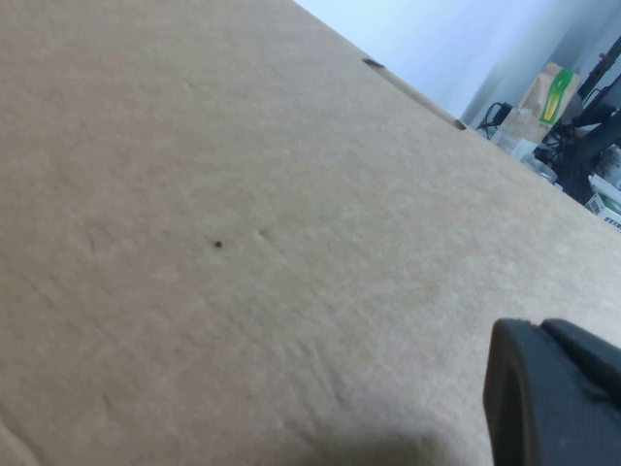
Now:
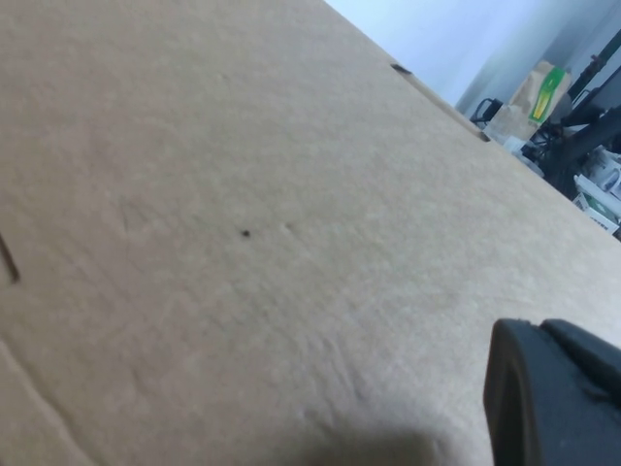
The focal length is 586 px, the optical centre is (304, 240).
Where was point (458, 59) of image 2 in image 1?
[464, 66]
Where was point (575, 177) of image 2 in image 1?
[590, 177]
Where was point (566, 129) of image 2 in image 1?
[577, 129]
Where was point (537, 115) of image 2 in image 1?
[547, 117]
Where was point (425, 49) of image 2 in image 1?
[431, 57]
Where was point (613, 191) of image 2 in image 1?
out of view
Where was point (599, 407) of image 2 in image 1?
on the gripper
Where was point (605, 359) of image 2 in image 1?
on the gripper
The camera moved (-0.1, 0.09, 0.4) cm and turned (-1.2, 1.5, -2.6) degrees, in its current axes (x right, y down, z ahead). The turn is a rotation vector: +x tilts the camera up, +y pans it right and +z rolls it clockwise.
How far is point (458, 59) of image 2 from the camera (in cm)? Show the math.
Same point in image 1: (464, 66)
Lens distortion: small
With the camera's turn undone = (464, 66) rotated by (1.2, -1.5, 2.6) degrees = (457, 61)
Parallax in y = 61 - 59 = 2 px, too small to triangulate
Depth ~ 94.5 cm
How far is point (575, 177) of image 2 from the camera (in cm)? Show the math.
Same point in image 1: (590, 177)
Lens distortion: small
With the camera's turn undone = (590, 177) rotated by (1.2, -1.5, 2.6) degrees = (575, 178)
Parallax in y = 178 - 177 = 1 px, too small to triangulate
Depth ~ 130.8 cm
